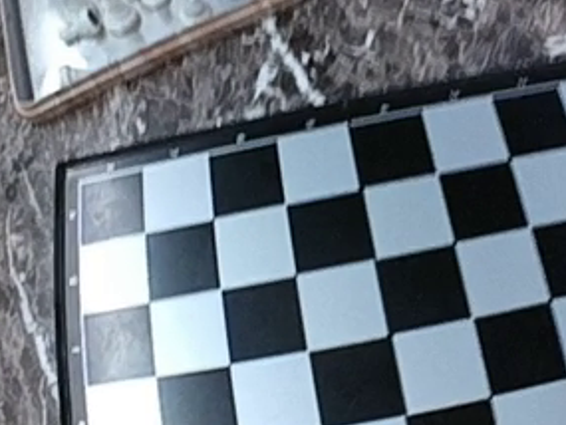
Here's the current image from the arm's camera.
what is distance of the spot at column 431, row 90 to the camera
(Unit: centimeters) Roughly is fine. about 29 centimeters
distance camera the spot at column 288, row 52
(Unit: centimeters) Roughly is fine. about 34 centimeters
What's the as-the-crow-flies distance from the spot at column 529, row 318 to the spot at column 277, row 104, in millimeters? about 156 millimeters
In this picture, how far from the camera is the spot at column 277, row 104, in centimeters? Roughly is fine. about 33 centimeters
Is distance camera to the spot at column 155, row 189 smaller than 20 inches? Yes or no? yes
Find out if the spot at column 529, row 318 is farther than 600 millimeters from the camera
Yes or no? no
